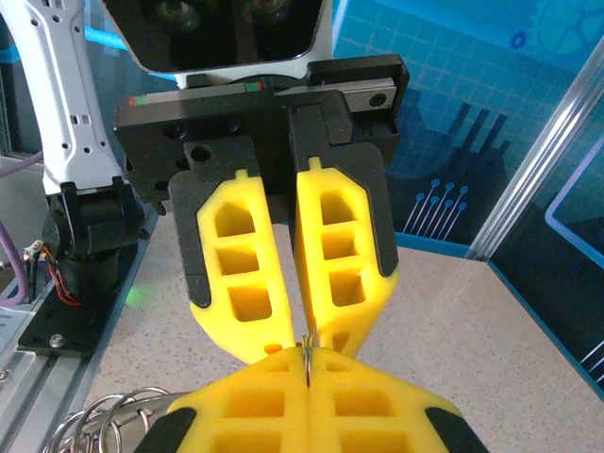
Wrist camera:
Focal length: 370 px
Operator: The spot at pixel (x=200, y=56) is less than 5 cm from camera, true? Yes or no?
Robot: No
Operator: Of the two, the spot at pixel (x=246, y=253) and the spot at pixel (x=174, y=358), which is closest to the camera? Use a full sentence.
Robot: Of the two, the spot at pixel (x=246, y=253) and the spot at pixel (x=174, y=358), the one nearest the camera is the spot at pixel (x=246, y=253).
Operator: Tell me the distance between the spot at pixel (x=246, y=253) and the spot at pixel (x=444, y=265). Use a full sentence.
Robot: The spot at pixel (x=246, y=253) and the spot at pixel (x=444, y=265) are 74.2 cm apart.
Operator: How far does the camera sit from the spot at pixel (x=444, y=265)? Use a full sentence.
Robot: The spot at pixel (x=444, y=265) appears at a camera distance of 77.4 cm.
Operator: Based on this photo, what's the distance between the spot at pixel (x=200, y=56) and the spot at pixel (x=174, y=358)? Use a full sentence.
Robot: A string stretched from the spot at pixel (x=200, y=56) to the spot at pixel (x=174, y=358) would measure 38.8 cm.
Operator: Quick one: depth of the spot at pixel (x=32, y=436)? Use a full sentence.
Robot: The depth of the spot at pixel (x=32, y=436) is 31.1 cm.
